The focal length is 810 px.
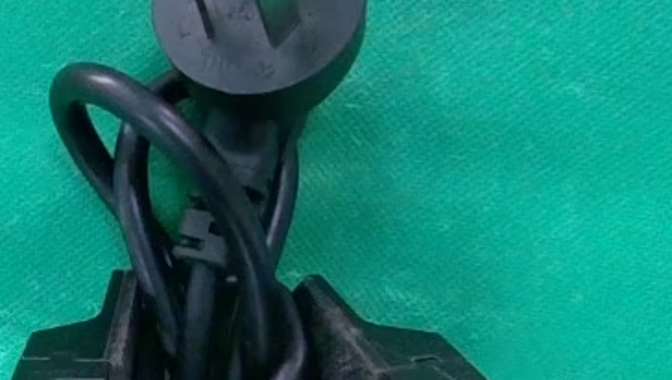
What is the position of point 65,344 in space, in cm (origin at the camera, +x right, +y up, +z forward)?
(-4.7, -2.7, 13.4)

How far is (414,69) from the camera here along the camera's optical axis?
17.7cm

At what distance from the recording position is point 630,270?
0.187 metres

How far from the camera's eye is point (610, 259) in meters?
0.186

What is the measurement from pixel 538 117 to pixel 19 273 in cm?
11.5

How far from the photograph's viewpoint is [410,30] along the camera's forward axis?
177mm

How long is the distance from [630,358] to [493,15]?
3.14 inches

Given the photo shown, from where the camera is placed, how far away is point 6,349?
0.548 ft

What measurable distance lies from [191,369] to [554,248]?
8.5 centimetres

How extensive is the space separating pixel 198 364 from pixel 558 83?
9.5cm

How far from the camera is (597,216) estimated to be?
0.607 ft

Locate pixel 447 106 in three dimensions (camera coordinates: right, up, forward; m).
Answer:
(0.022, 0.017, 0.179)

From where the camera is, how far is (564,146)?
0.183 meters

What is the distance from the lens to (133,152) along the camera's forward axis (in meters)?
0.148

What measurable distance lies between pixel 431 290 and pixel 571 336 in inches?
1.27

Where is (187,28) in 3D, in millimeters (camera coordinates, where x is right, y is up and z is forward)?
(-26, 28, 142)

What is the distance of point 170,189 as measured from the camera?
0.167 m
